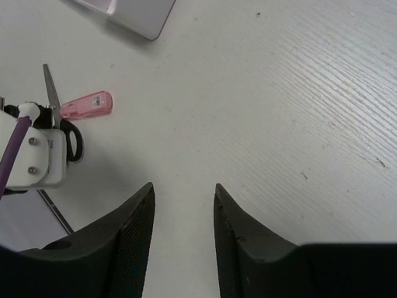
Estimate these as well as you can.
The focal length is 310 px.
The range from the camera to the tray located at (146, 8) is 12.4 inches.
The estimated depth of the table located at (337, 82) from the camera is 10.4 inches.
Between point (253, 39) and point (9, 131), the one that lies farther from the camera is point (253, 39).
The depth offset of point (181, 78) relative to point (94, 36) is -2.5 inches.
